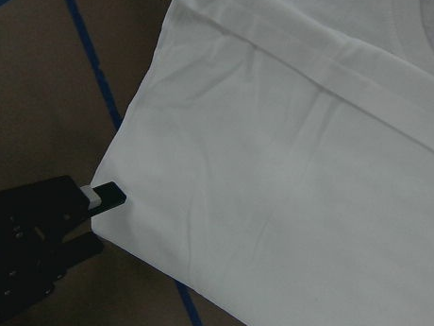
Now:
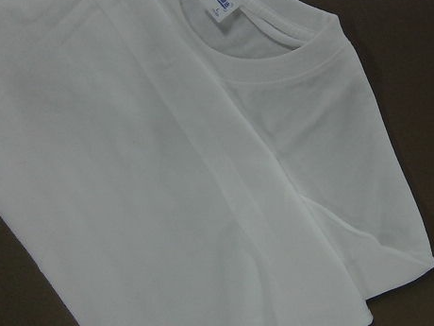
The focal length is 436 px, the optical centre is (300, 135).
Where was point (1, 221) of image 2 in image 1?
out of view
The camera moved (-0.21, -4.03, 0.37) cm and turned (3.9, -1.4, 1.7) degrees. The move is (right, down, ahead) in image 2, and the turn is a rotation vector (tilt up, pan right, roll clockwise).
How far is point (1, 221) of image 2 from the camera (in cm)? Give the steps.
Same point in image 1: out of view, so can't triangulate
Depth by eye ≈ 44.0 cm
